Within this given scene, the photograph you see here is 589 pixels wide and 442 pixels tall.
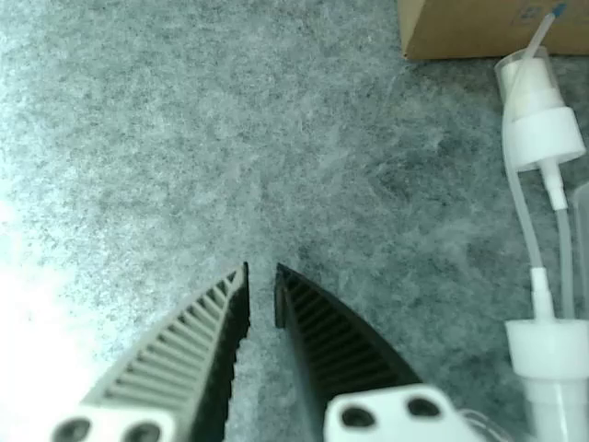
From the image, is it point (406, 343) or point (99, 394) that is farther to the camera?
point (406, 343)

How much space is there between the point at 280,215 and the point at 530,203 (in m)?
0.090

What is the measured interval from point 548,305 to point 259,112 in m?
0.121

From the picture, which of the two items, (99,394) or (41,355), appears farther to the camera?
(41,355)

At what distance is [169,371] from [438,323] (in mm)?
95

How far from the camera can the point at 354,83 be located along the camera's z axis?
0.542 ft

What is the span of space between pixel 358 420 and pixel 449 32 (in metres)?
0.138

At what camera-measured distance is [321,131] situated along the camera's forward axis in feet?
0.532

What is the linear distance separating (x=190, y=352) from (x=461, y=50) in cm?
14.6

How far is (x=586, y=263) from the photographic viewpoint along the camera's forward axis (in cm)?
13.9

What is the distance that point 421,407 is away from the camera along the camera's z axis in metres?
0.077

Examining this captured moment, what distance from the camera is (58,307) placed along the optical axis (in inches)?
6.11

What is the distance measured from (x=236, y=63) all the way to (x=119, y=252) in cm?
8.9

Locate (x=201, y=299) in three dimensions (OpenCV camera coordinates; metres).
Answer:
(-0.026, 0.021, 0.117)

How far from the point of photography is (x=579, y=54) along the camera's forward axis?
0.519 feet

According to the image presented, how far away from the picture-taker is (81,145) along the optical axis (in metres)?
0.168

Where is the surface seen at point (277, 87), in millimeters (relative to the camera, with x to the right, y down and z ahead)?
(-7, -55, 167)

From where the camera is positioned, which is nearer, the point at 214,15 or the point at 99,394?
the point at 99,394

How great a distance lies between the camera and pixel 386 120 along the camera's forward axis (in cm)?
16.1

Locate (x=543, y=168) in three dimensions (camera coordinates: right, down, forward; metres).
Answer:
(0.084, -0.019, 0.141)

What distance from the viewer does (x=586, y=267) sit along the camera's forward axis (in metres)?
0.139
